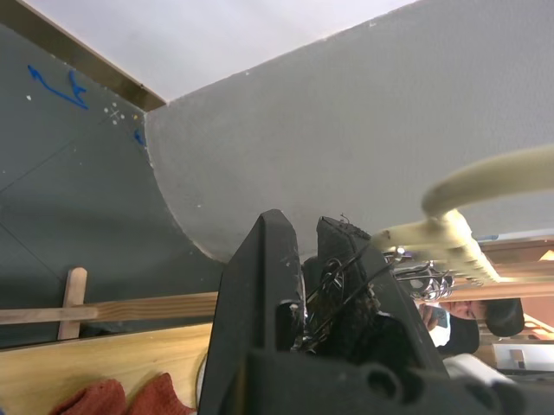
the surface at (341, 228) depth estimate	9.3 centimetres
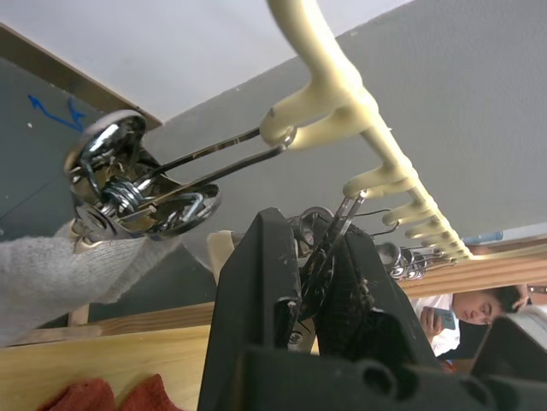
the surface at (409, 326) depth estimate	6.1 centimetres
